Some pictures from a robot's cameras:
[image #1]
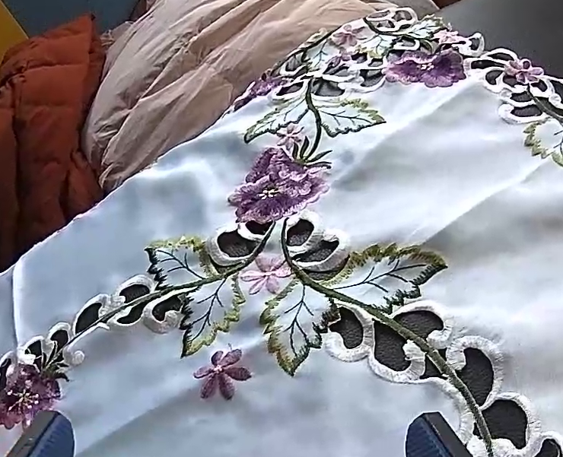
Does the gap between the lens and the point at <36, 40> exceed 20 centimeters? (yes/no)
yes

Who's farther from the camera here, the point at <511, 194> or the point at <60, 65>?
the point at <60, 65>

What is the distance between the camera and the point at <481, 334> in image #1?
18.5 centimeters

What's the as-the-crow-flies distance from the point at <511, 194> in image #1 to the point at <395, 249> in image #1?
7.1 centimeters

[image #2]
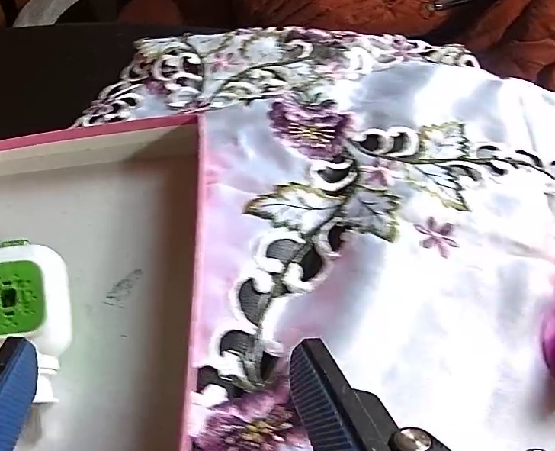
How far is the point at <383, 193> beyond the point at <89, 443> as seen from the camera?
10.2 centimeters

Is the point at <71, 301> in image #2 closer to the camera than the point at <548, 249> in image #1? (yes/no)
no

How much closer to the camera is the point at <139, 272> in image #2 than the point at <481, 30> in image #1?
8.8 centimeters

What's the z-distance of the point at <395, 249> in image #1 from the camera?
23.0 centimeters

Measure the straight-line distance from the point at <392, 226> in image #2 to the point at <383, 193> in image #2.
2.9 centimeters

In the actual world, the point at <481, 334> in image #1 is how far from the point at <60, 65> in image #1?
58.2 centimeters

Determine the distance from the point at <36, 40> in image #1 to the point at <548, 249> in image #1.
67.0 centimeters

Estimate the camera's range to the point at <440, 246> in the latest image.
25.4 centimeters

